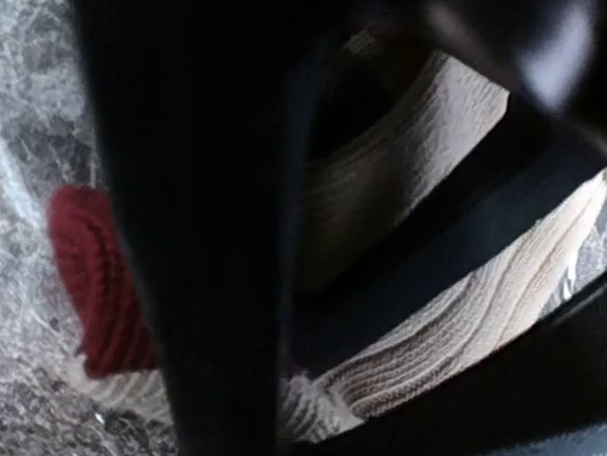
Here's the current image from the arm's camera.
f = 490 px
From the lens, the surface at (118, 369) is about 3.1 inches away.
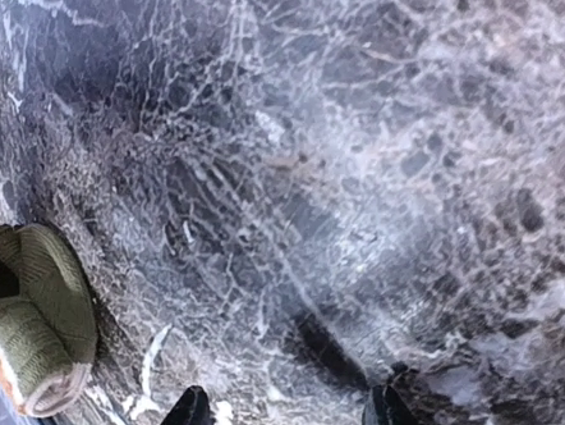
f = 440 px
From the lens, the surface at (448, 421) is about 3.4 inches away.
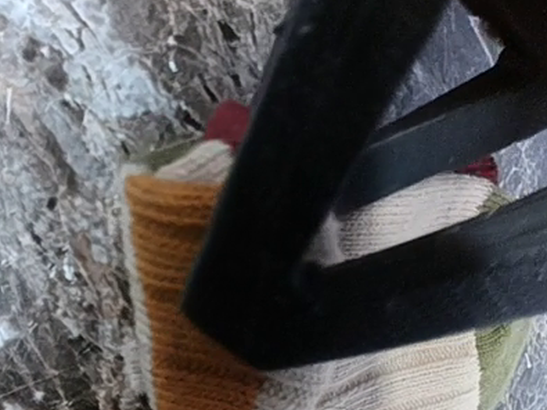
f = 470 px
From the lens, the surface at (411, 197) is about 4.0 inches away.
